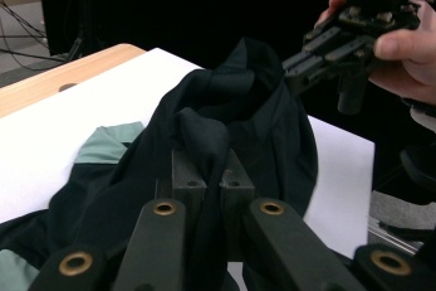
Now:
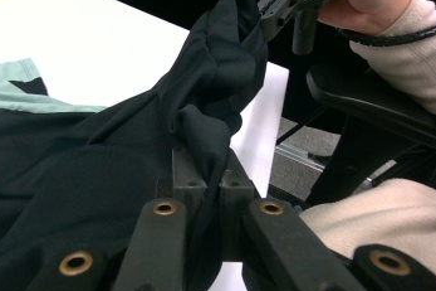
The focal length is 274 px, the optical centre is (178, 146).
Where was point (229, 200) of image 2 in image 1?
on the gripper
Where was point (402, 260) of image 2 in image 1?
on the gripper
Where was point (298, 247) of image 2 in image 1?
on the gripper
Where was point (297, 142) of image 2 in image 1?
hidden
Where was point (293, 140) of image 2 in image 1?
hidden
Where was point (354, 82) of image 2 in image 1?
out of view
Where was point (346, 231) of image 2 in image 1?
out of view
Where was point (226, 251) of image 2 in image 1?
on the gripper
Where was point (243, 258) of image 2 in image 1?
on the gripper
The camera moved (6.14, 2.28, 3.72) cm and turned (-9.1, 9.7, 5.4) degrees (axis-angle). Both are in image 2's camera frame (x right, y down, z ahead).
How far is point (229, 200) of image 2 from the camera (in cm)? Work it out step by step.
Match in image 1: it moves with the camera, so can't triangulate
Estimated depth ~ 7.9 cm
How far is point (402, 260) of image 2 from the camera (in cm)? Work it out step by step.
Match in image 1: it moves with the camera, so can't triangulate
Estimated depth ~ 5.5 cm
